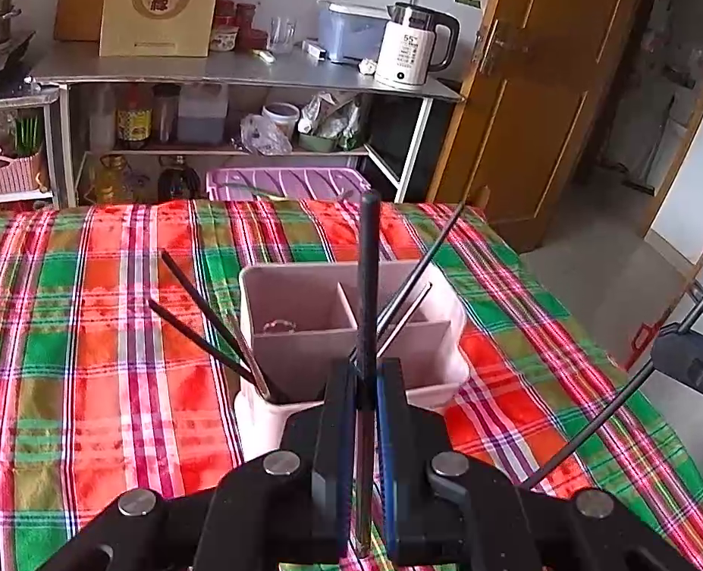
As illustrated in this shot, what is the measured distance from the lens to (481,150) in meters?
1.503

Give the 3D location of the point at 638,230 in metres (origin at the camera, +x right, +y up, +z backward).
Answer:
(1.941, 0.346, -2.718)

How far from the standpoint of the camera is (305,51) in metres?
1.381

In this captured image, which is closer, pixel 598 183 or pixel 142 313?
pixel 142 313

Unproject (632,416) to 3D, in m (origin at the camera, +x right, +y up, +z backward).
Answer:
(0.311, -0.153, -0.441)

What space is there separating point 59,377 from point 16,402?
0.159 feet

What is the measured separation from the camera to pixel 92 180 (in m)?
1.316

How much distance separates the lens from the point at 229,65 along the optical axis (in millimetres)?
1116

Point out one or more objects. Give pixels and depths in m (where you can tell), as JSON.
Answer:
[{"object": "pale pink divided utensil holder", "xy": [352, 335]}, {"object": "metal shelf", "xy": [253, 73], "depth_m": 1.092}, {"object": "purple rack", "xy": [291, 183], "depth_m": 1.470}, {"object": "wooden door", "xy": [557, 9], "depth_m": 1.226}, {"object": "plaid tablecloth", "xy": [71, 403], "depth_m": 0.334}, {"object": "upright black chopstick", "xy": [368, 274]}]

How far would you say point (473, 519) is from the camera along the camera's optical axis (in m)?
0.067

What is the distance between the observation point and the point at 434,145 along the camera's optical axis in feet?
4.761

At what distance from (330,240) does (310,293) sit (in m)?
0.265

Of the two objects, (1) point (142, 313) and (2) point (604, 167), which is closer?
(1) point (142, 313)

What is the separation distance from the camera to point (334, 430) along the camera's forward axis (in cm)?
9.1

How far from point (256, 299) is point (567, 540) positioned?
275 mm

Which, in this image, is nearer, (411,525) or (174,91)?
(411,525)

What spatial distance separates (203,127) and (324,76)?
0.454 meters

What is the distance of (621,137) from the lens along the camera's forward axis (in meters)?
3.131
